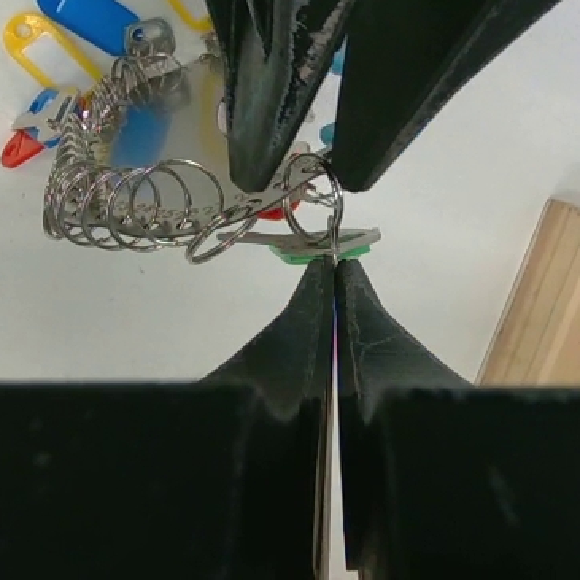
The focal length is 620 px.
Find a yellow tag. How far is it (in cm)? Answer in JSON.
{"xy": [29, 32], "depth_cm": 26.2}
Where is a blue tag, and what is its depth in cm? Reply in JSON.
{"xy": [70, 0], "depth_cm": 26.3}
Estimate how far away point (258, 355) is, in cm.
8.8
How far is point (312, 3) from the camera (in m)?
0.10
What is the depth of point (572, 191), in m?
0.51
